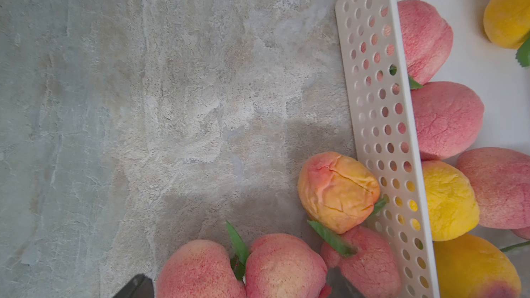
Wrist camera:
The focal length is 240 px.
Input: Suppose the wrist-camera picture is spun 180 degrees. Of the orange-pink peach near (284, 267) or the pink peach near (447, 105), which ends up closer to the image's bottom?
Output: the pink peach
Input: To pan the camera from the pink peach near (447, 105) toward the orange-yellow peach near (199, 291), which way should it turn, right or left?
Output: left
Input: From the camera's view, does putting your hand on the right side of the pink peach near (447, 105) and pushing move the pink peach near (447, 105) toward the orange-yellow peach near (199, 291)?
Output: yes
